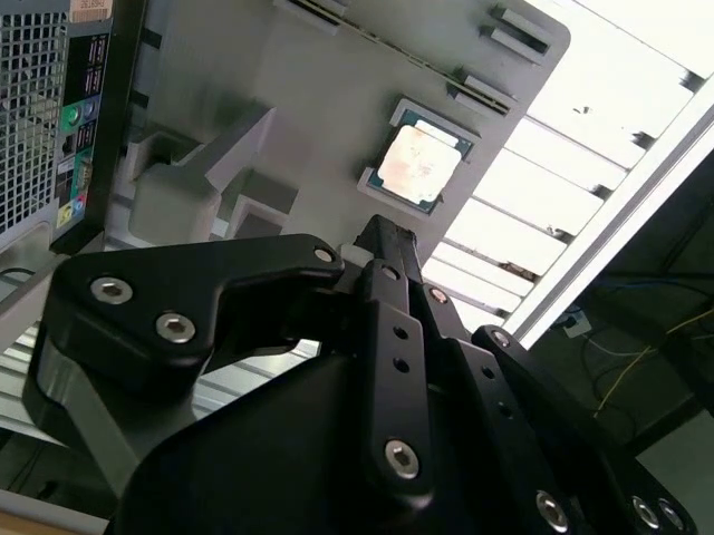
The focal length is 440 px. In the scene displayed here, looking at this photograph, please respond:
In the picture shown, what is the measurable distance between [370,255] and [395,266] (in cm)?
1.2

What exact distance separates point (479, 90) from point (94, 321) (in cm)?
23.7

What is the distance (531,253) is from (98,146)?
12.26 inches

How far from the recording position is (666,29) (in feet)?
0.826

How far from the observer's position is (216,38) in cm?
25.9

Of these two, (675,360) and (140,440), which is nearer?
(140,440)

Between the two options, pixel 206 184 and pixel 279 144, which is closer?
pixel 206 184

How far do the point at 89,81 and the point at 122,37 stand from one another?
3.2 cm

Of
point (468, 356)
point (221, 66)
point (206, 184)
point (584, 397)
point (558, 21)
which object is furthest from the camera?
point (584, 397)

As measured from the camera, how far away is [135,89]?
0.277 m

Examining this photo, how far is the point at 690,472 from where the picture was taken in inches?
60.50

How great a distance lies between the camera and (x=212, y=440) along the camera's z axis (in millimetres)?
61

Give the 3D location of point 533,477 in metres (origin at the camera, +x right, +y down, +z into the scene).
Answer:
(0.028, 0.034, 0.069)

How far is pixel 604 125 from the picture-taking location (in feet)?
0.925

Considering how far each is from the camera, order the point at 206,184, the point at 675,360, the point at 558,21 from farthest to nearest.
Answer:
the point at 675,360 → the point at 558,21 → the point at 206,184

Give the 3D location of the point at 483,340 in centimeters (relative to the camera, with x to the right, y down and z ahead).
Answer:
(3.4, 2.0, 11.6)

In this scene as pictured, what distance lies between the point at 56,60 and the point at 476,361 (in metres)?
0.244

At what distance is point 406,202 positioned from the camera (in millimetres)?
296

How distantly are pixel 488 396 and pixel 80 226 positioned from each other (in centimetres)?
31.6

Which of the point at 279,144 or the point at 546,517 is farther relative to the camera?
the point at 279,144

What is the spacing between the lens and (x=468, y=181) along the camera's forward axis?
0.297 m

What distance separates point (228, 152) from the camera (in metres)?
0.204

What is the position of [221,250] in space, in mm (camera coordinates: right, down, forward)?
(-29, -3, 95)
